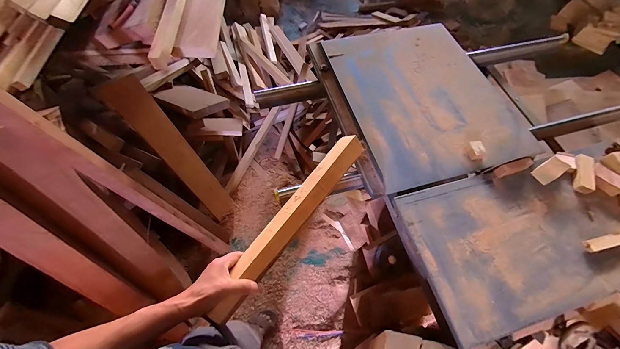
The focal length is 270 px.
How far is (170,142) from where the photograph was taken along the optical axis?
47.64 inches

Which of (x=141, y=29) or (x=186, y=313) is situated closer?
(x=186, y=313)

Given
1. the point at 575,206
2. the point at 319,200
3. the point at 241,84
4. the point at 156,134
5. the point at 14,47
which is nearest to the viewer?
the point at 319,200

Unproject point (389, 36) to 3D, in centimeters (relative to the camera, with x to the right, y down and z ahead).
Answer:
(33.6, -58.3, 112.4)

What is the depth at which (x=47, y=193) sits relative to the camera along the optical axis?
0.735m

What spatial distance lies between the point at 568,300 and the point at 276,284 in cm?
107.0

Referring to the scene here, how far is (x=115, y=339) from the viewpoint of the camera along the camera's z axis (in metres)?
0.396

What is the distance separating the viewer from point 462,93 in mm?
992

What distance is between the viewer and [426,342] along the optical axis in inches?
25.74

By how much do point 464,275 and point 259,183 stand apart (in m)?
1.115

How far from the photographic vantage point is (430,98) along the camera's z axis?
97.2 centimetres

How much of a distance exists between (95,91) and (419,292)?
158.5cm

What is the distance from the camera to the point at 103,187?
814mm

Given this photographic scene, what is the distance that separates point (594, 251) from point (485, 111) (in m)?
0.515

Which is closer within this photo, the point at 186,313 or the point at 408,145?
the point at 186,313

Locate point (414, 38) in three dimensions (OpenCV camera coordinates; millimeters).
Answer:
(447, -581, 1134)

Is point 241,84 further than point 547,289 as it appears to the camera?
Yes

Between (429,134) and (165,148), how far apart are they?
3.641 feet

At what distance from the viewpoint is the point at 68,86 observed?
129.5 centimetres

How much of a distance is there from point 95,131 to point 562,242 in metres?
1.543

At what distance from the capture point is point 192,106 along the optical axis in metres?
1.368

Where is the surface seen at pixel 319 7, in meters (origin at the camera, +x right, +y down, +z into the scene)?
(0.085, -1.429, 2.275)

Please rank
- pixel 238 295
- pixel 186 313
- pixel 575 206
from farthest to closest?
pixel 575 206 > pixel 238 295 > pixel 186 313
